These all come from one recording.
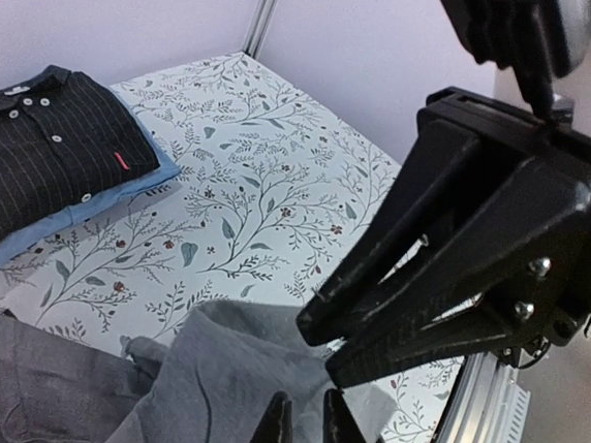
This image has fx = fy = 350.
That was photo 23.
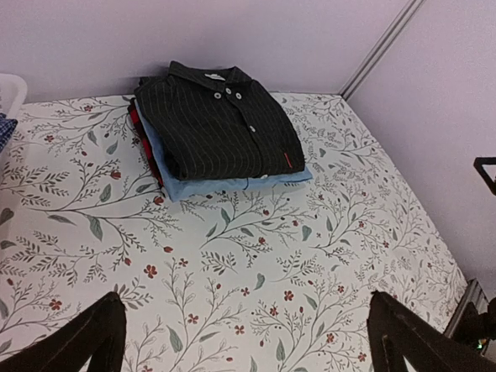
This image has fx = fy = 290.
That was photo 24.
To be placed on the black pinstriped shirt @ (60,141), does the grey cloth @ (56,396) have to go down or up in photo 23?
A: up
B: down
A: up
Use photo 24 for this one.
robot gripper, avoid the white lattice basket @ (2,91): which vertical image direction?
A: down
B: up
A: down
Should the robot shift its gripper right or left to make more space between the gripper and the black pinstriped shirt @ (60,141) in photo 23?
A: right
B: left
A: right
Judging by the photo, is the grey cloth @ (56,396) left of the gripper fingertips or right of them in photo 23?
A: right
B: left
B: left
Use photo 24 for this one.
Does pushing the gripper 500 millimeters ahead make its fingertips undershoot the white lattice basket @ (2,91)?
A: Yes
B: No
B: No
